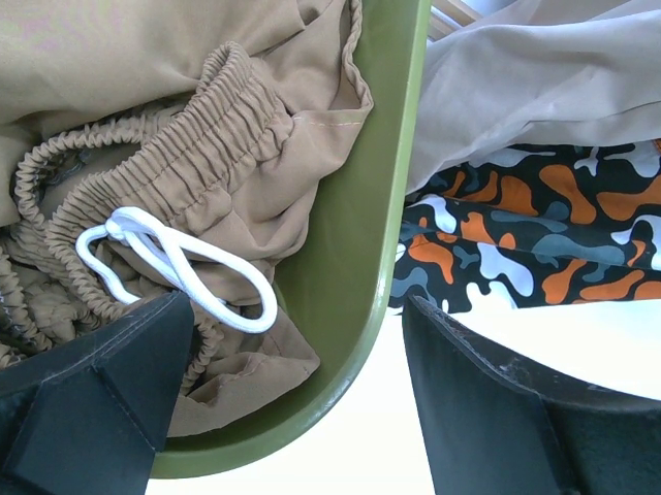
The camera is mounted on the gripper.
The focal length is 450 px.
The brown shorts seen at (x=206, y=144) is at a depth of 169 millimetres.
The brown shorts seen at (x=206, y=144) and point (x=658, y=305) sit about 654 millimetres from each other.
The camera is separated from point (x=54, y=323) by 179 millimetres.
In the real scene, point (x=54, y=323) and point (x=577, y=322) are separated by 518 millimetres, point to point.
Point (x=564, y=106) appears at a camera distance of 220 millimetres.
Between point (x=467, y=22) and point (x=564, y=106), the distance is 240 millimetres.
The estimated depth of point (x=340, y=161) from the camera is 208 millimetres.
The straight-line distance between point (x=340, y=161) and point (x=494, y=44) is 114 millimetres.
